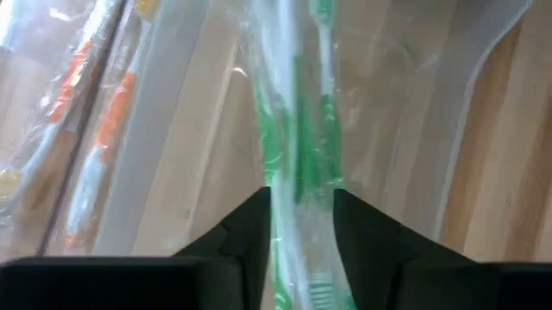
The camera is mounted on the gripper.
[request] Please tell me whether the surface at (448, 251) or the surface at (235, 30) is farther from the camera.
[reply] It's the surface at (235, 30).
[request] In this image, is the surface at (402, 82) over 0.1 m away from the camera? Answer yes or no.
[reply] yes
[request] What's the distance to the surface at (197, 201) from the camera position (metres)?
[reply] That's 0.189 m.
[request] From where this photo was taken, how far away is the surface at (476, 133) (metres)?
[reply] 0.185 m.
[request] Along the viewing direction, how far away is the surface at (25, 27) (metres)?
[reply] It's about 0.193 m away.
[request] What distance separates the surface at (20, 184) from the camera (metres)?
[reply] 0.189 m, roughly.
